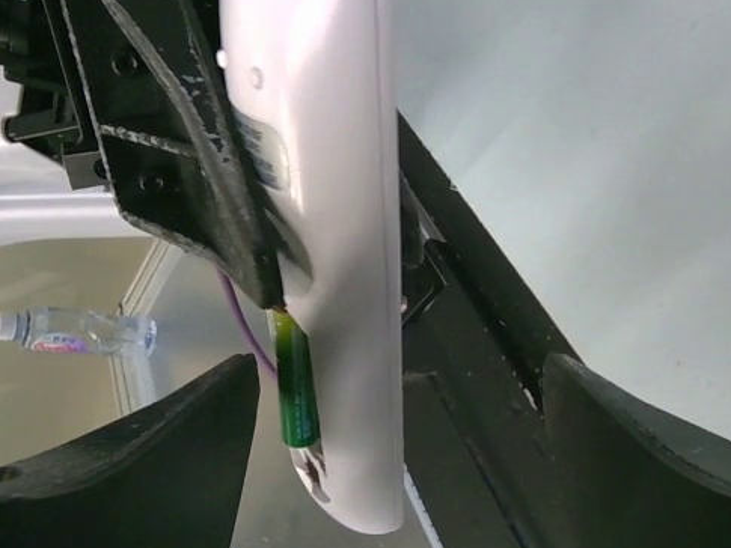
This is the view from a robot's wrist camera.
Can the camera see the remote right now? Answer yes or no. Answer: Yes.
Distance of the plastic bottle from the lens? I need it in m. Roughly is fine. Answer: 0.78
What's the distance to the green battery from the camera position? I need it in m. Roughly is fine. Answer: 0.14
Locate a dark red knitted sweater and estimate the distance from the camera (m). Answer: No dark red knitted sweater visible.
